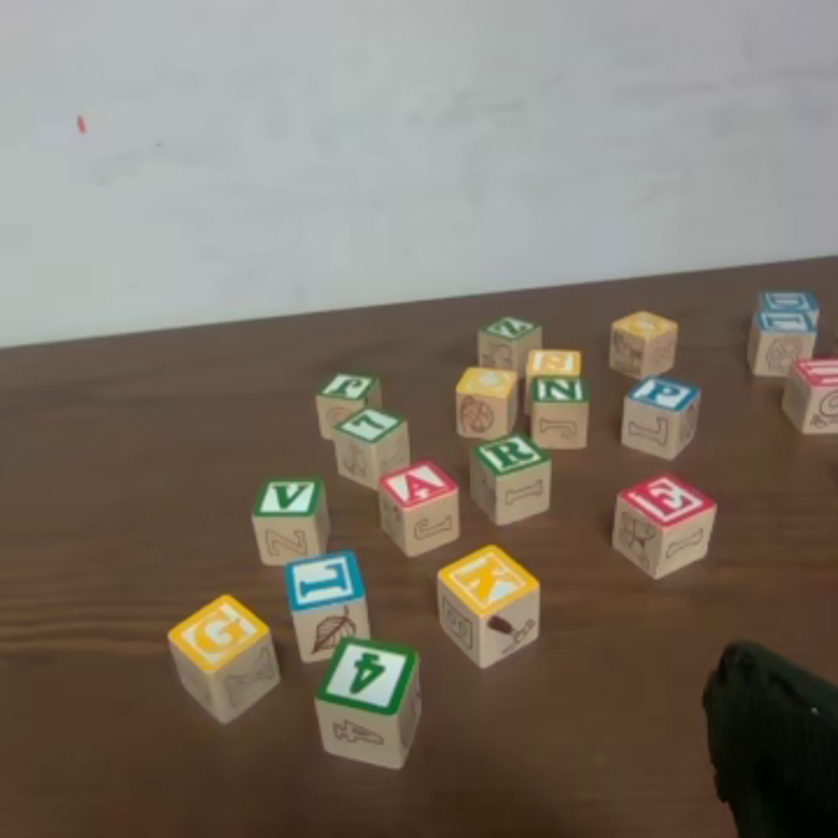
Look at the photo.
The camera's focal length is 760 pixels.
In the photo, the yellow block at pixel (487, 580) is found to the right of the gripper.
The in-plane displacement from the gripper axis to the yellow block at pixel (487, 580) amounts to 2.4 inches to the right and 4.6 inches down.
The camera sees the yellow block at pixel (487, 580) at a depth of 11.7 inches.
